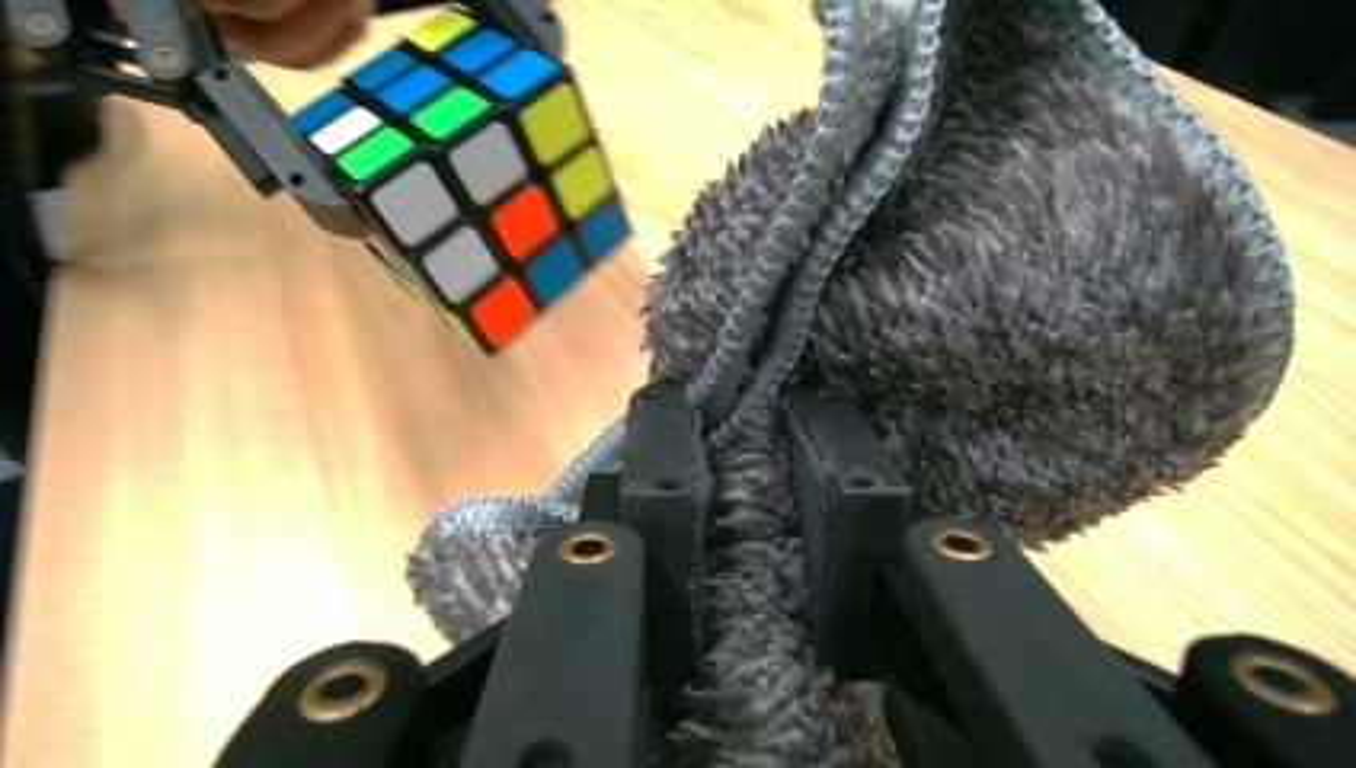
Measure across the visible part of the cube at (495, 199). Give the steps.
Real size ≈ 7.5 cm
Endpoints: (395, 46), (561, 300)
Size in pixels = √((561 − 395)² + (300 − 46)²) = 303 px
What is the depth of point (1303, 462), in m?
0.229
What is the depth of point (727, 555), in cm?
8.5
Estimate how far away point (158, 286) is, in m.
0.286
